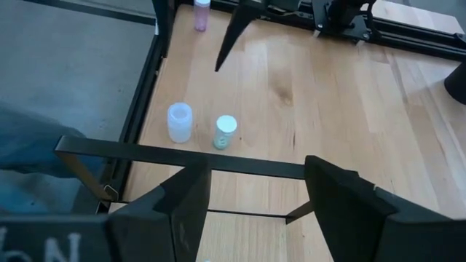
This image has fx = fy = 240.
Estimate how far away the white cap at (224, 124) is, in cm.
29.7
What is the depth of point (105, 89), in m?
1.306
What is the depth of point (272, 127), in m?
0.390
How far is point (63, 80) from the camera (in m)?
1.301
